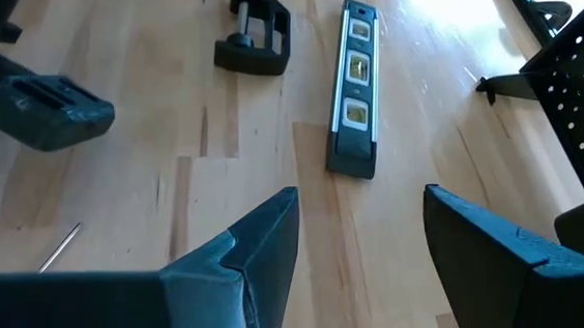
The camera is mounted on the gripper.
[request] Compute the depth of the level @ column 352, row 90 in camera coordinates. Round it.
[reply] The camera is 31 centimetres from the level @ column 352, row 90.
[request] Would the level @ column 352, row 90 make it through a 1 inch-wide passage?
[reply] Nope
